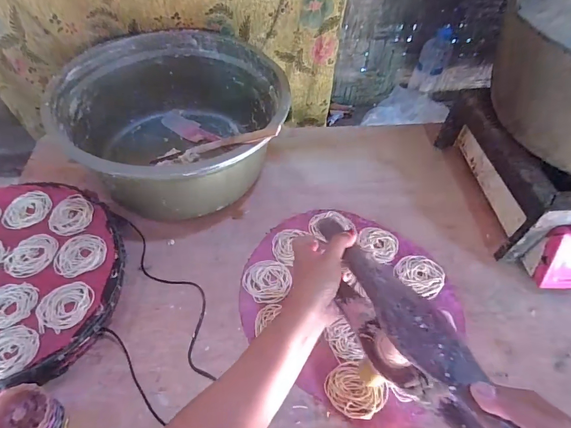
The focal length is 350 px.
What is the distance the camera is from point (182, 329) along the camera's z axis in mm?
516

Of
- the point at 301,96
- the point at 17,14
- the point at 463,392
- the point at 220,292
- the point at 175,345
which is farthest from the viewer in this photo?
the point at 301,96

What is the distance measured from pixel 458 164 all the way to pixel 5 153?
1134mm

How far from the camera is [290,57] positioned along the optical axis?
2.686 ft

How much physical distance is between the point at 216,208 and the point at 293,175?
191 mm

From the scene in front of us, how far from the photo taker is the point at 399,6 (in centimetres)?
89.4

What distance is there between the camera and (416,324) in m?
0.36

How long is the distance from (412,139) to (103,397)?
0.81m

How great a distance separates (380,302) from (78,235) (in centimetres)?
47.2

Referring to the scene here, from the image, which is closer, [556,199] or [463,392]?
[463,392]

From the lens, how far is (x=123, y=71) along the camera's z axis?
0.73m

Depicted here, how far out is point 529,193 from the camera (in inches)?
22.68

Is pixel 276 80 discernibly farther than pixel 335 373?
Yes

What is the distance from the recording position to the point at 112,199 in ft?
2.13

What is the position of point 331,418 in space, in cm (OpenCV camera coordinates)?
(5.9, 27.3, 47.0)

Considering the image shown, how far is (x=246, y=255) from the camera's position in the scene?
2.010 feet

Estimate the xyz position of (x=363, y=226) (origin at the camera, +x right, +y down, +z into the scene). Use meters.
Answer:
(0.140, 0.026, 0.679)

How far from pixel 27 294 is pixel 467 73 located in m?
1.14

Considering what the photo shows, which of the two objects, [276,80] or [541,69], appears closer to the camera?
[541,69]

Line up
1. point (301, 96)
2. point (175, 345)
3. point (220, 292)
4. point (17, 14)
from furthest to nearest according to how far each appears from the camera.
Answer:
point (301, 96), point (17, 14), point (220, 292), point (175, 345)

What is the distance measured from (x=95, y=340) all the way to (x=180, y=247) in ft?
0.66

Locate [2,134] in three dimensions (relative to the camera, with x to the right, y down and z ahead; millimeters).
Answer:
(-771, -215, 892)

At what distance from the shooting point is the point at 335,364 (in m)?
0.51
